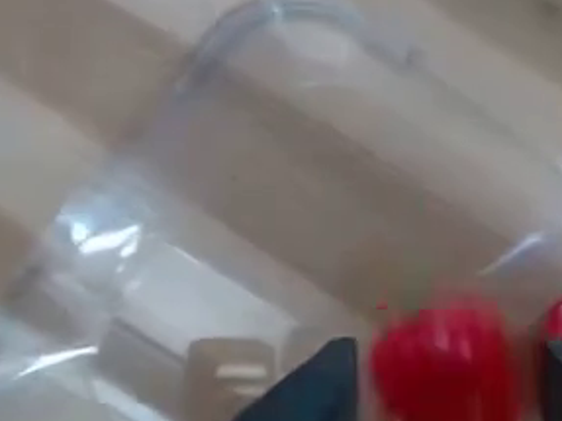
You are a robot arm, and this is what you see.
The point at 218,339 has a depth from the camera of 0.154 metres.
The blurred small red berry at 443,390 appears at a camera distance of 0.129 metres.
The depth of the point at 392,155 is 0.153 metres.
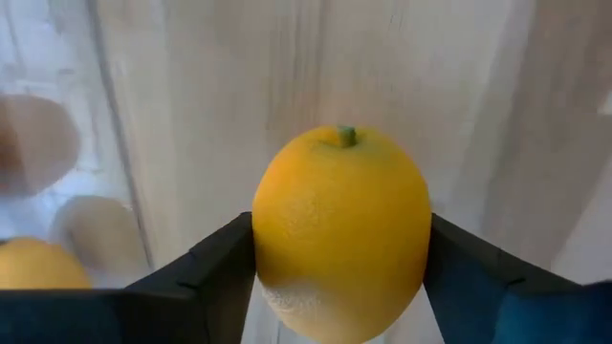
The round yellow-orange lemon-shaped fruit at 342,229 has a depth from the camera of 0.076 metres.
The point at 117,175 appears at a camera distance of 0.160 metres.
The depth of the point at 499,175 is 0.131 metres.
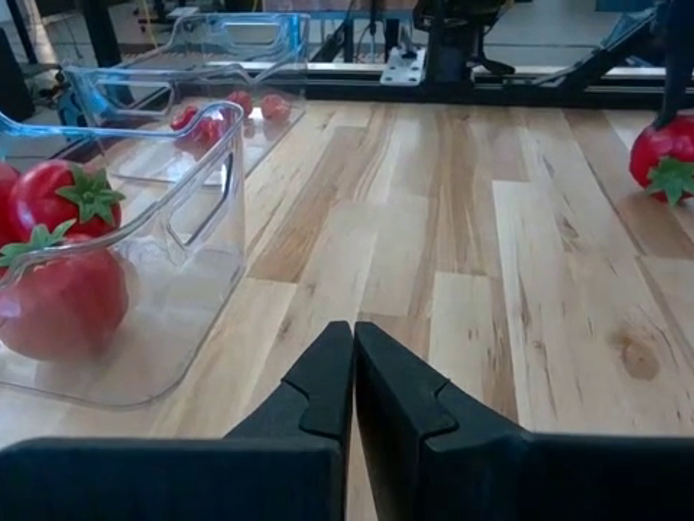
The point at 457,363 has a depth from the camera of 0.256 metres.
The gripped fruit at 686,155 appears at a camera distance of 0.361 metres.
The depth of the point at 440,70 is 0.585 metres.
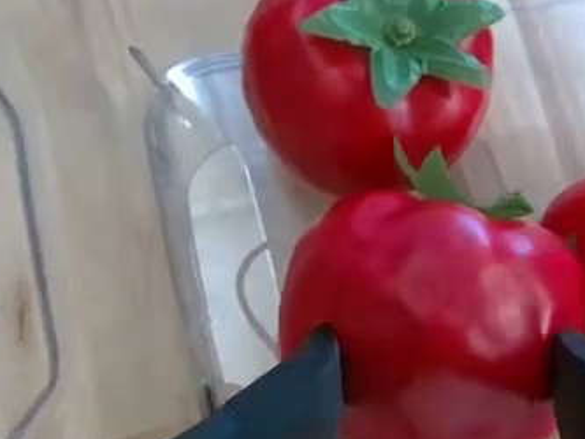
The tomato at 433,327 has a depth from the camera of 0.091 metres.
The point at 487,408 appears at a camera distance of 0.092 metres.
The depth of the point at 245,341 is 0.183 metres.
